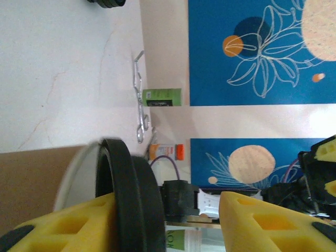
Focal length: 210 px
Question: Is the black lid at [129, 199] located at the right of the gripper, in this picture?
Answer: no

